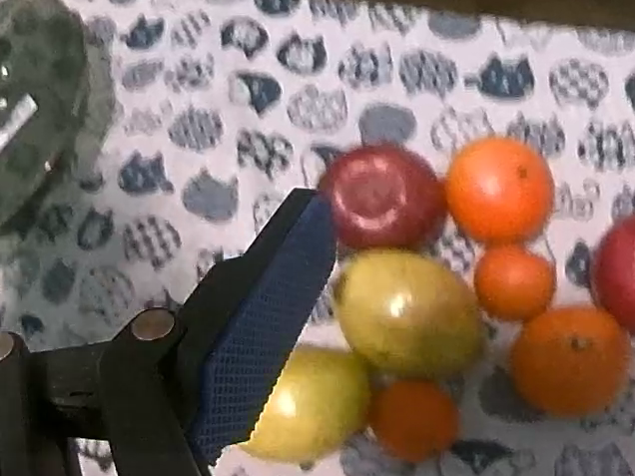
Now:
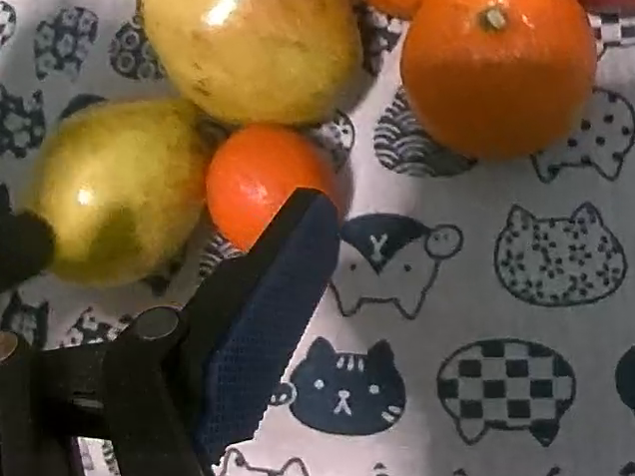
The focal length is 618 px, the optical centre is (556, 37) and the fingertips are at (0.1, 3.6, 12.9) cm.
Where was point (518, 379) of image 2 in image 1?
out of view
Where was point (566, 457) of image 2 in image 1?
out of view
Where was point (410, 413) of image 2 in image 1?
out of view
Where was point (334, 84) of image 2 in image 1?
[467, 359]
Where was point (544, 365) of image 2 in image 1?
out of view
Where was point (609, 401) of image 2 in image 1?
out of view
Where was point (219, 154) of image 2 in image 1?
[387, 395]
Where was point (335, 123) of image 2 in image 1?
[452, 378]
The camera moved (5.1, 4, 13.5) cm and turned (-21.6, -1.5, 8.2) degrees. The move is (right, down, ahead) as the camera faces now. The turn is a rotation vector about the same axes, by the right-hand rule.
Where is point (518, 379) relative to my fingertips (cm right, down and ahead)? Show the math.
Same point in image 1: out of view, so can't triangulate
Depth ≈ 16.5 cm
Right of the camera ≈ -1.1 cm
Down from the camera ≈ 10.3 cm
From the fingertips = (right, down, depth) - fingertips = (-1.1, 10.3, 16.5) - (0.1, 3.6, 12.9) = (-1.2, 6.7, 3.6) cm
Would closing now pinch that exact spot? no
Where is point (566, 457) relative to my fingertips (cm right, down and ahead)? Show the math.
Same point in image 1: out of view, so can't triangulate
Depth ≈ 15.0 cm
Right of the camera ≈ 0.3 cm
Down from the camera ≈ 12.3 cm
From the fingertips = (right, down, depth) - fingertips = (0.3, 12.3, 15.0) - (0.1, 3.6, 12.9) = (0.2, 8.7, 2.1) cm
Would closing now pinch that exact spot? no
